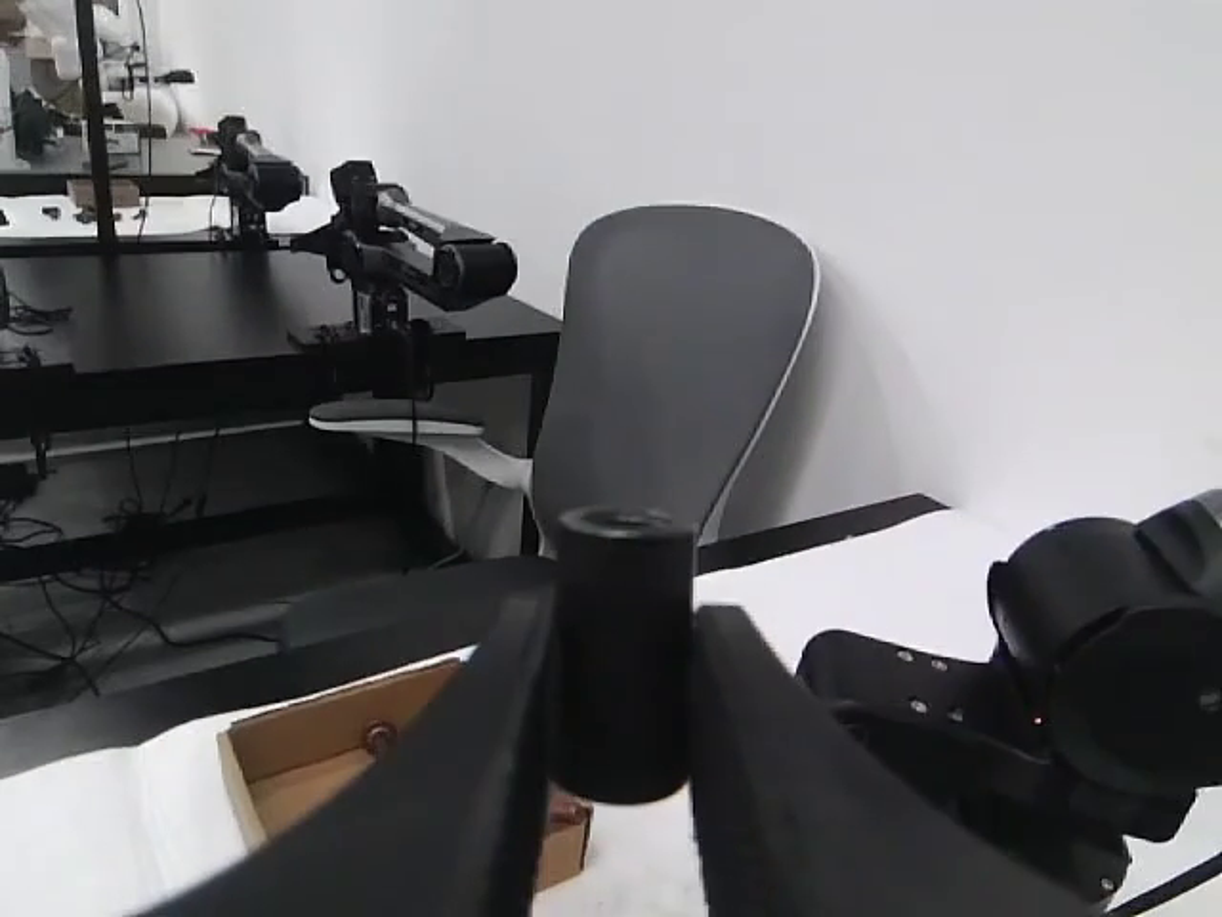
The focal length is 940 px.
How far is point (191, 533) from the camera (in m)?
2.141
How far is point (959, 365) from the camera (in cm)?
96.5
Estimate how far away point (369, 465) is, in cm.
248.8
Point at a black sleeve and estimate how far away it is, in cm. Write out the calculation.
Location: (623, 574)
Opposite edges: (621, 803), (623, 509)
Size in the image = √((623 - 621)² + (803 - 509)²) = 294 px
Actual size ≈ 3.4 cm
Distance = focal length · actual size / size in the image = 940 · 3.4 / 294 = 10.9 cm
